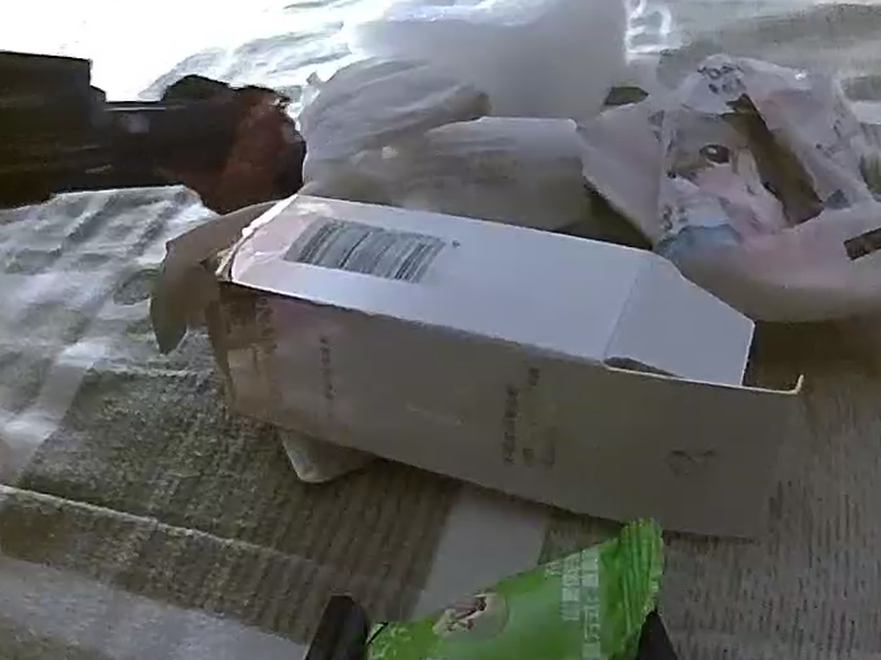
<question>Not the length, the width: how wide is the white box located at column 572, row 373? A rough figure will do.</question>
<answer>Roughly 5cm.</answer>
